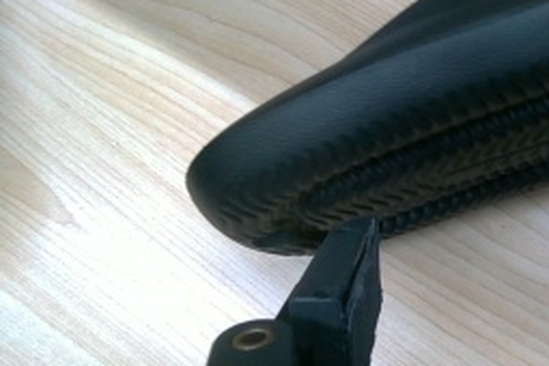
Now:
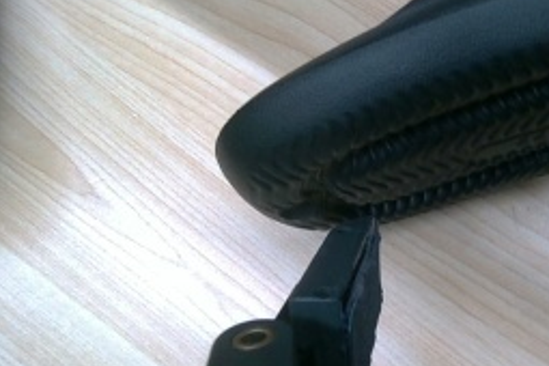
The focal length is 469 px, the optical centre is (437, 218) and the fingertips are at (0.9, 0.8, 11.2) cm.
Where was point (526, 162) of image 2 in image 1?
[496, 185]
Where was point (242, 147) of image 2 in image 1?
[210, 182]
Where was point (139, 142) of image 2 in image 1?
[118, 170]
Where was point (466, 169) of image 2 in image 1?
[435, 194]
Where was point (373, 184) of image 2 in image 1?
[343, 212]
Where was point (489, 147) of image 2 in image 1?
[456, 173]
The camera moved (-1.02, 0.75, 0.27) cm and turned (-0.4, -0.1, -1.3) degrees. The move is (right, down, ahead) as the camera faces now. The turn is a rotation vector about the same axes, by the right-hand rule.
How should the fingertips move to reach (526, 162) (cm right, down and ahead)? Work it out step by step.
In image 1: (496, 185)
Lens distortion: small
Without the rotation = (496, 185) rotated by (0.4, 0.1, 1.3) degrees = (498, 183)
Parallax in x = 498 - 526 = -28 px
Pixels from centre = 498 - 437 = 61 px
Depth = (focal length * move right - pixels from centre * move ahead) / parallax = (469 * (-1.02) - 61 * 0.27) / (-28) = (-478.38 - 16.47) / (-28) = -494.85 / (-28) = 17.7 cm
Right of the camera = (x - centre x) * depth / focal length = (526 - 437) * 17.7 / 469 = 3.4 cm
Down from the camera = (y - centre y) * depth / focal length = (162 - 218) * 17.7 / 469 = -2.1 cm
Offset = (right, down, depth) - fingertips = (3.4, -2.1, 17.7) - (0.9, 0.8, 11.2) = (2.5, -2.9, 6.5) cm
Between the fingers? no
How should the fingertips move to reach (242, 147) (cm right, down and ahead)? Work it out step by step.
In image 1: (210, 182)
Lens distortion: small
Without the rotation = (210, 182) rotated by (0.4, 0.1, 1.3) degrees = (212, 174)
Parallax in x = 212 - 242 = -30 px
Pixels from centre = 212 - 437 = -225 px
Depth = (focal length * move right - pixels from centre * move ahead) / parallax = (469 * (-1.02) - (-225) * 0.27) / (-30) = (-478.38 - (-60.75)) / (-30) = -417.63 / (-30) = 13.9 cm
Right of the camera = (x - centre x) * depth / focal length = (242 - 437) * 13.9 / 469 = -5.8 cm
Down from the camera = (y - centre y) * depth / focal length = (147 - 218) * 13.9 / 469 = -2.1 cm
Offset = (right, down, depth) - fingertips = (-5.8, -2.1, 13.9) - (0.9, 0.8, 11.2) = (-6.7, -2.9, 2.7) cm
Between the fingers? no
